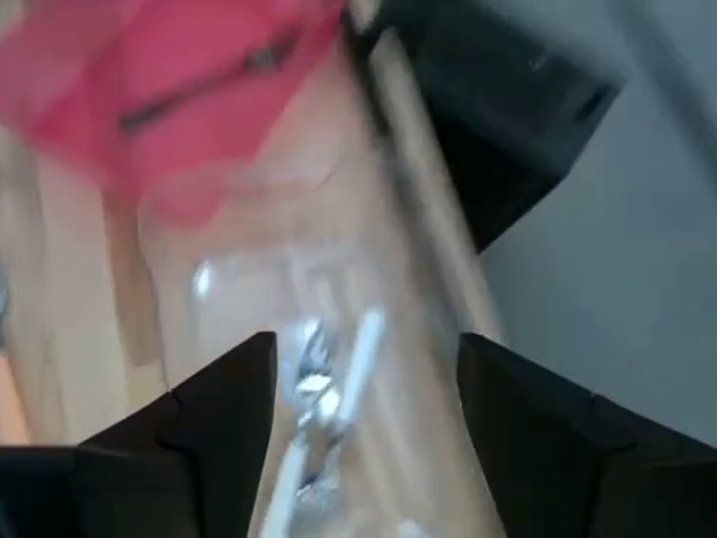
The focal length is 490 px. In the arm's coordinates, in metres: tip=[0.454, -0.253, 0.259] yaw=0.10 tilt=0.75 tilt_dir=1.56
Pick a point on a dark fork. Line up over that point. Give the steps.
Dark fork: pixel (197, 90)
Spot straight below the gripper: (302, 431)
Error right in the picture ≈ -0.096 m
Error up in the picture ≈ 0.275 m
Picture right, in the arm's axes = (cos(yaw), sin(yaw)) = (cos(0.10), sin(0.10)) = (0.995, 0.100)
Picture up, in the arm's axes = (-sin(yaw), cos(yaw)) = (-0.100, 0.995)
Move = error right × picture right + error up × picture up = -0.096 × (0.995, 0.100) + 0.275 × (-0.100, 0.995) = (-0.123, 0.264) m
Target = tip + move = (0.454, -0.253) + (-0.123, 0.264) = (0.331, 0.011) m
Distance to move = √((-0.123)² + 0.264²) = 0.291 m
Lined up before the move (within 0.02 m)? 0.291 ≥ 0.02, so no
